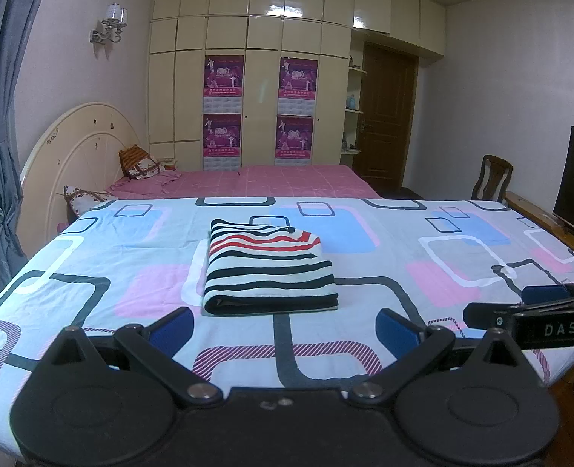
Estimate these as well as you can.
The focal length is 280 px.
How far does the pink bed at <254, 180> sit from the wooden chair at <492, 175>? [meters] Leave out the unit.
2.09
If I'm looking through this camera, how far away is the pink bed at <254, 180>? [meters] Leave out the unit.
1.90
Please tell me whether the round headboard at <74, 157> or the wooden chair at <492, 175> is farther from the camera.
wooden chair
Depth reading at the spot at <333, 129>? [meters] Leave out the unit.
2.77
